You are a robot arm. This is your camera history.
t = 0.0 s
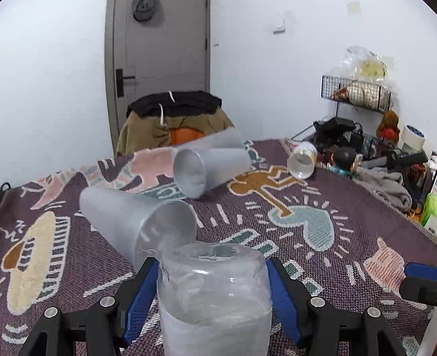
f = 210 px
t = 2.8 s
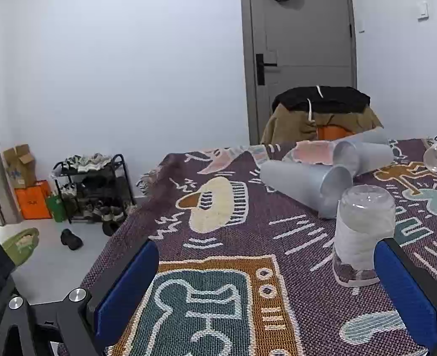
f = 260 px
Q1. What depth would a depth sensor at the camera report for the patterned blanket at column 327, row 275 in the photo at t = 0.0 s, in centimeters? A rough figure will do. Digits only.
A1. 19

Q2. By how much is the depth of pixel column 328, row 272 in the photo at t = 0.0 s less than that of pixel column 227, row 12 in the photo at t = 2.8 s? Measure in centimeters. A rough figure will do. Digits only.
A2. 139

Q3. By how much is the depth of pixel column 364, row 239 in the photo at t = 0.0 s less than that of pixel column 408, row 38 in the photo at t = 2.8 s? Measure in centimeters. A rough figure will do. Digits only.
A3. 73

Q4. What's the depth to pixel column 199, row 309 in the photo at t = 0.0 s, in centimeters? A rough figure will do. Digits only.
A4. 7

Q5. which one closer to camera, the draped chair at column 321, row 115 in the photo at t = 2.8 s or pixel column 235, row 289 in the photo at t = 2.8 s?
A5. pixel column 235, row 289 in the photo at t = 2.8 s

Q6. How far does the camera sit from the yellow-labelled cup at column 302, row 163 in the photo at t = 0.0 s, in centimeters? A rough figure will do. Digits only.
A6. 42

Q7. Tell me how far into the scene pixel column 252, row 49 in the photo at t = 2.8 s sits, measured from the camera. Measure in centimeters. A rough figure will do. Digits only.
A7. 168

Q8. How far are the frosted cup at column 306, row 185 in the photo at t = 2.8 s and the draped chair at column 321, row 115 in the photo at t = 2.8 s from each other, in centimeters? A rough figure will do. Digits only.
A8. 93

